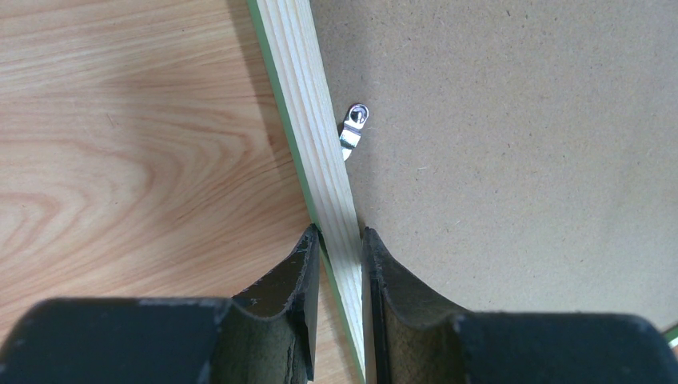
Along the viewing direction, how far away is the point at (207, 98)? 0.119 m
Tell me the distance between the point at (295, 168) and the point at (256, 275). 0.053 m
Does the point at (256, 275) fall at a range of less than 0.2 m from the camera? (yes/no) yes
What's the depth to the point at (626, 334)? 0.033 m
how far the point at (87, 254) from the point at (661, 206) 0.327 m
